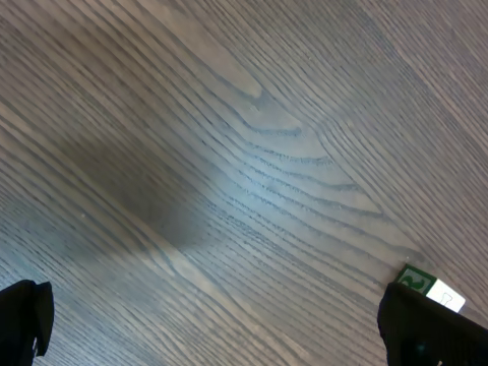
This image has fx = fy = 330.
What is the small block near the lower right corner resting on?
The small block is resting on a wood-grain surface.
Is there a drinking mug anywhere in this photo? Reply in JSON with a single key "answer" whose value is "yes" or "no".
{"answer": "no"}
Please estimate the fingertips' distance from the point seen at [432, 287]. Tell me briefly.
22 centimeters in a straight line.
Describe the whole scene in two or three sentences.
A grey-brown wood-grain surface fills most of the view, with a soft shadow on its left side. Black gripper fingers show at the lower left and lower right corners. Close to the right finger is a small green and white block with markings on its faces, partly hidden from view.
